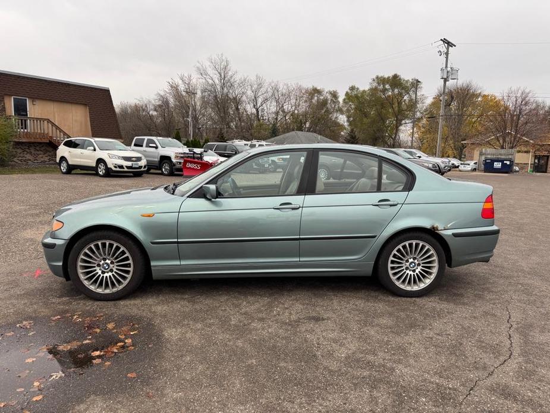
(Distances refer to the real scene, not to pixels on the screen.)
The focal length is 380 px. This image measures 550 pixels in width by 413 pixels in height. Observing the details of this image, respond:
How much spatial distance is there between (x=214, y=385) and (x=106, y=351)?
100 centimetres

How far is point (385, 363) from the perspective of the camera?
9.32 feet

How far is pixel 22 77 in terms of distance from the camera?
81.5 ft

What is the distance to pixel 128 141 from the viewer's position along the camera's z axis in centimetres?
7062

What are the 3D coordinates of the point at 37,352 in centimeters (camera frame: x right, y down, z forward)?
(-184, 113, 295)

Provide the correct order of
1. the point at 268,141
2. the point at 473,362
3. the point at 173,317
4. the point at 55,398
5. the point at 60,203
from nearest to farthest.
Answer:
1. the point at 55,398
2. the point at 473,362
3. the point at 173,317
4. the point at 60,203
5. the point at 268,141

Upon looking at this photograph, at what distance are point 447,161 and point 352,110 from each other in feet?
104

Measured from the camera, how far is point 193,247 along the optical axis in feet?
12.6

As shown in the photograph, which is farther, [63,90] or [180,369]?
[63,90]

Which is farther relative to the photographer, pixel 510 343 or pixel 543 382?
pixel 510 343

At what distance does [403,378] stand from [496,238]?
2.25 m

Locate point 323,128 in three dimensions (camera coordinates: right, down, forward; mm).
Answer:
(8167, -13098, 63562)

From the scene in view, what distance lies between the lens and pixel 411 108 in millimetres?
58312

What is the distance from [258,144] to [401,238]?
28.2 m

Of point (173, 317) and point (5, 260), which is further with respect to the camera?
point (5, 260)

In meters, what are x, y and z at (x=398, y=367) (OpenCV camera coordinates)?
(0.91, 1.19, 2.80)

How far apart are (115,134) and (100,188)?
687 inches

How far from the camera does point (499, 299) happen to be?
4090 millimetres

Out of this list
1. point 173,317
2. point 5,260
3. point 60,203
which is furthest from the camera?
point 60,203

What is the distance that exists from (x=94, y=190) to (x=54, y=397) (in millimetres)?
11145

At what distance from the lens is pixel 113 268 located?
3.88 metres

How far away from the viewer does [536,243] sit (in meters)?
6.65

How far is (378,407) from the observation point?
237cm
